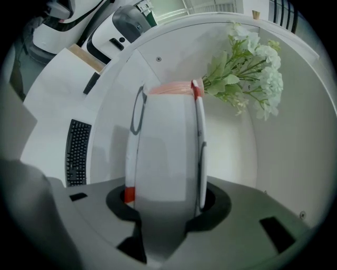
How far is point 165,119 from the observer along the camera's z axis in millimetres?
80

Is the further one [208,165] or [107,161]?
[208,165]

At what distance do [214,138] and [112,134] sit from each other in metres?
0.26

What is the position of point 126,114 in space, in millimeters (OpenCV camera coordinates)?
(-76, -36, 133)

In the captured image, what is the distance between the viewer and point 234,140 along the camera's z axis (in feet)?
0.66

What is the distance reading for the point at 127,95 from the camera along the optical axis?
13.2cm

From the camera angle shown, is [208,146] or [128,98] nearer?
[128,98]

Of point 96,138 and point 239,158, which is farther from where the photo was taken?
point 239,158

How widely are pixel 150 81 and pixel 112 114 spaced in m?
0.15

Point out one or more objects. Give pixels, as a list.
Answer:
- book [163,153]

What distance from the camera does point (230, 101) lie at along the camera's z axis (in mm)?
117

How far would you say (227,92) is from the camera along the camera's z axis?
0.362 ft

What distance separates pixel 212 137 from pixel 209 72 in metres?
0.18

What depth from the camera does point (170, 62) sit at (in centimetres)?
17.4

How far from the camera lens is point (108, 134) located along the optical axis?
102mm

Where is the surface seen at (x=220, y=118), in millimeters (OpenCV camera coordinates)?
(173, -50, 234)

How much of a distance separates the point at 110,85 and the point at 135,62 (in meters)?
0.09

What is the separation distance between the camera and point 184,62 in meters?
0.17
